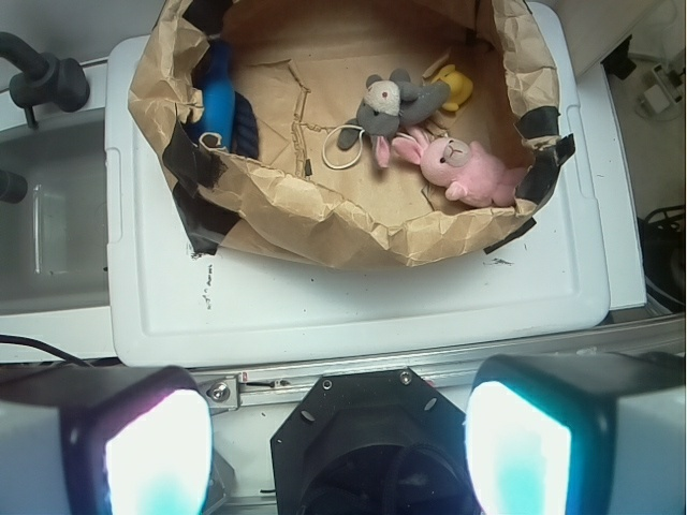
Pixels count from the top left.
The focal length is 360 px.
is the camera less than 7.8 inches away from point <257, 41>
no
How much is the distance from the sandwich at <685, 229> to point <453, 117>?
I can't tell, because I don't see any sandwich.
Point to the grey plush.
<389, 105>
